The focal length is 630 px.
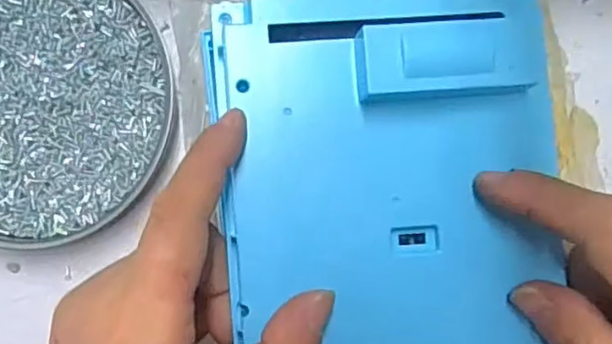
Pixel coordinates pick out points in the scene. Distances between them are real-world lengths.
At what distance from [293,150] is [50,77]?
0.144 m

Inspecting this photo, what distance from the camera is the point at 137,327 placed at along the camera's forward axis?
0.185 metres

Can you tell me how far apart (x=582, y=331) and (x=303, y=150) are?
11.2 cm

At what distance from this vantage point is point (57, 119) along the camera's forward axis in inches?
11.77

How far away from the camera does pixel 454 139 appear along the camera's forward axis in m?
0.231

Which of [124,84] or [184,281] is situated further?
[124,84]

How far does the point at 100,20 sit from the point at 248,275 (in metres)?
0.152

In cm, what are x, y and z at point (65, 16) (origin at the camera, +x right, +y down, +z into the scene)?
(-11.6, -7.5, 29.5)

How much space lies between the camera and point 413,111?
230 mm

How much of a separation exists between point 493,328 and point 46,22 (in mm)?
242

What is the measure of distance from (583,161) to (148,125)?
0.190m

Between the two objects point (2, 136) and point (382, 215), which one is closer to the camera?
point (382, 215)

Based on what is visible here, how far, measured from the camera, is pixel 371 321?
0.758 ft

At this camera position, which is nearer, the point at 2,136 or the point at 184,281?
the point at 184,281

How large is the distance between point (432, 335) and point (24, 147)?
0.678 feet

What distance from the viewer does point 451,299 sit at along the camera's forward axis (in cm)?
23.3

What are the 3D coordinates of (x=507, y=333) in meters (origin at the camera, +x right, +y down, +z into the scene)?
(0.073, 0.059, 0.232)

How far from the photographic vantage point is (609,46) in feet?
0.982

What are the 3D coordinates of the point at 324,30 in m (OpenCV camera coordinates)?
(0.007, -0.052, 0.231)

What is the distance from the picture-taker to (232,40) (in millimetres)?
228

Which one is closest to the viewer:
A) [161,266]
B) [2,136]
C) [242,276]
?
[161,266]

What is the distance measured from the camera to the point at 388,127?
23.0 centimetres

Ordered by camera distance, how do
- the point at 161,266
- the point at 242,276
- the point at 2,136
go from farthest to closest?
the point at 2,136
the point at 242,276
the point at 161,266
